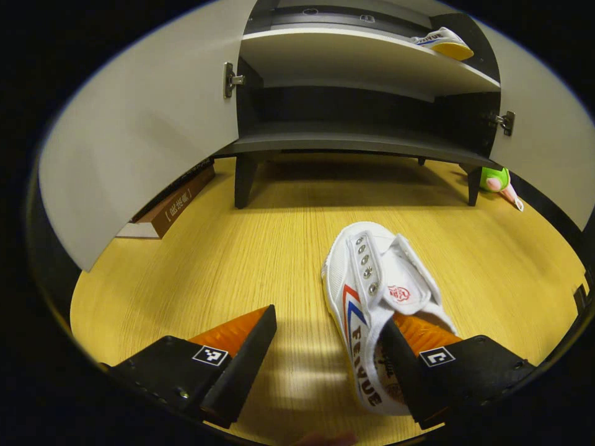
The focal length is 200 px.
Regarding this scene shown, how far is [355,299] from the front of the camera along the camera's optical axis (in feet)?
0.409

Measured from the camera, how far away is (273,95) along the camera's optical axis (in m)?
0.375

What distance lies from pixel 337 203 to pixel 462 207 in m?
0.245

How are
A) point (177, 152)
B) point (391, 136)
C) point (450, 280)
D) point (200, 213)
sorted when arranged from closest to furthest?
point (177, 152) → point (450, 280) → point (391, 136) → point (200, 213)

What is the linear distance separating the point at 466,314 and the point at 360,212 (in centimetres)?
21.6

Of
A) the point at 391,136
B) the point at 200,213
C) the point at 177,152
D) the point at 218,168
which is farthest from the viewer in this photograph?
the point at 218,168

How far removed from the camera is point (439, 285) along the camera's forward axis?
0.539 feet

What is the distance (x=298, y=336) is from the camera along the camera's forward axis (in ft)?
0.479

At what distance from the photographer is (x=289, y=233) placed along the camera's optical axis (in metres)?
0.258

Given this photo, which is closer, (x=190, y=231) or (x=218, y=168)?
(x=190, y=231)

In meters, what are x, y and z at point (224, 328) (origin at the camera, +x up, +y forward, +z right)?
(-0.078, 0.109, -0.052)

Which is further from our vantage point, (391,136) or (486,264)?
(391,136)

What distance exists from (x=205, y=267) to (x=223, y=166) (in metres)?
0.379

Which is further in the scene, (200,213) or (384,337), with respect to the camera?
(200,213)

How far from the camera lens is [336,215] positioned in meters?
0.282

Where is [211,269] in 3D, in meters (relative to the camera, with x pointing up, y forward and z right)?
(-0.062, 0.215, -0.105)

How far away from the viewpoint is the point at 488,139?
7.79 inches

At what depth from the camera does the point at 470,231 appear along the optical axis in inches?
8.79

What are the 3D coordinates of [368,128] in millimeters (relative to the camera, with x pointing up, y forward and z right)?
(207, 320, 127)

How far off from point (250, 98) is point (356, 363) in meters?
0.410

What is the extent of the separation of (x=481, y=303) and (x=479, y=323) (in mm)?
31

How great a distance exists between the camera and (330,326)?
15.2cm

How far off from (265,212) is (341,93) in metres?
0.359
